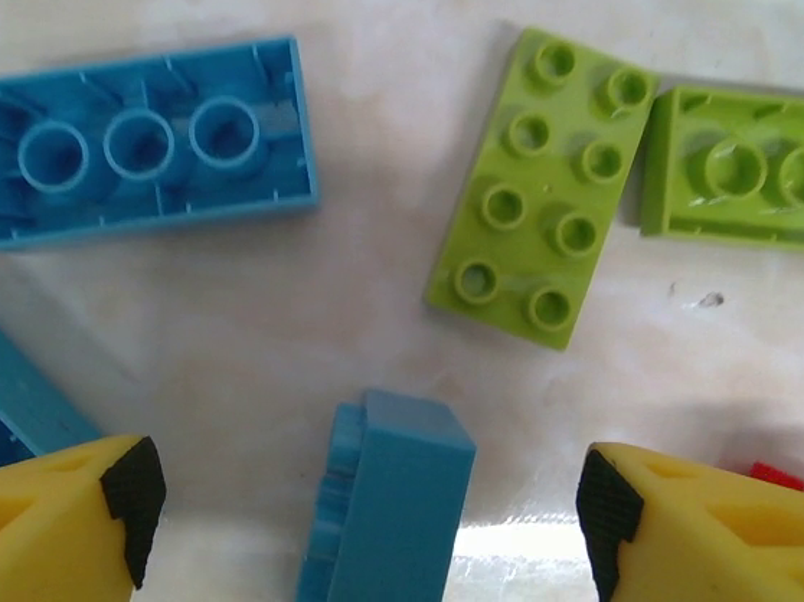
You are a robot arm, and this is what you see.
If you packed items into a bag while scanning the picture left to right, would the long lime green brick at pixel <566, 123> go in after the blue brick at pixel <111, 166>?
Yes.
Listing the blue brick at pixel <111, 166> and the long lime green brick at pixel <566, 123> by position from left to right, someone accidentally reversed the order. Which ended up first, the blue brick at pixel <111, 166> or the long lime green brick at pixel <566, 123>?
The long lime green brick.
